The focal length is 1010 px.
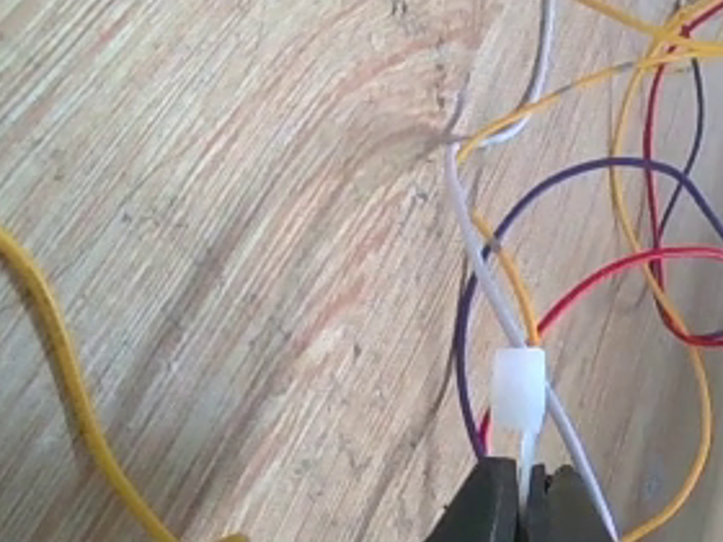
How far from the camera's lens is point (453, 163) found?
203 mm

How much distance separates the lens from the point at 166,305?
13.9 cm

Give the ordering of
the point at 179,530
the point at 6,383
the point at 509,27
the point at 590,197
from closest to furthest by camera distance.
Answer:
the point at 6,383
the point at 179,530
the point at 509,27
the point at 590,197

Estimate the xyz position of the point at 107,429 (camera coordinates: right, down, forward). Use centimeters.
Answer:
(-3.1, 2.0, 13.0)

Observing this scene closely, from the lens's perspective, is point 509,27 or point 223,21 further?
point 509,27

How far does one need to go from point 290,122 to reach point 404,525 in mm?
76

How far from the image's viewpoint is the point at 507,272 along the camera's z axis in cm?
22.2

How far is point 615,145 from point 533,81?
5.6cm

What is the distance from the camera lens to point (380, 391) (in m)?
0.18

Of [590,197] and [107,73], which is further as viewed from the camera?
[590,197]

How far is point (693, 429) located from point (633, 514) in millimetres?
66

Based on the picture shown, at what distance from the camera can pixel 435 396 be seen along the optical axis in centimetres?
19.6

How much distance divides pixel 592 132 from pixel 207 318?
0.505ft

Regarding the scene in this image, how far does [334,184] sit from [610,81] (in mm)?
137

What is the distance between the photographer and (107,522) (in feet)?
0.42

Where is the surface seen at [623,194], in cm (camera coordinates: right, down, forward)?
(7.5, -2.2, 28.7)

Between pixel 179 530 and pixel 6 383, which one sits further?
pixel 179 530

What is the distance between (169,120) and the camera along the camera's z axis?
141mm

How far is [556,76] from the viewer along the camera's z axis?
24.8 cm

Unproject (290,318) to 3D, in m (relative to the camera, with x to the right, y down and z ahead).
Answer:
(-0.011, 0.008, 0.161)

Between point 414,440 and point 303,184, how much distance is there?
55 millimetres

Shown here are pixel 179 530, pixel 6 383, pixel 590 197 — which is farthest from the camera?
pixel 590 197

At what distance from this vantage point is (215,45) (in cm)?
14.9
